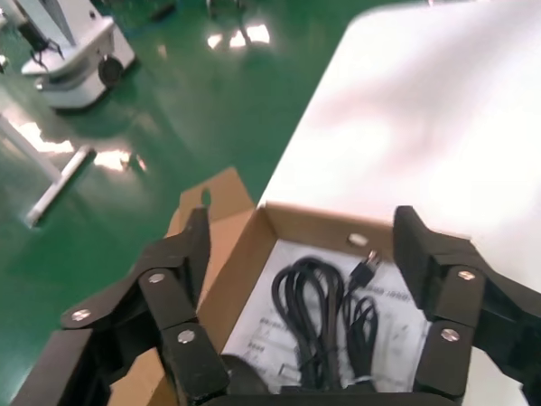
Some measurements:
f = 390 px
Do you have the box in sight? Write 1 for yes and 0 for no.
Answer:
1
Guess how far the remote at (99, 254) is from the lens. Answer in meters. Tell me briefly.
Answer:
I can't spot any remote.
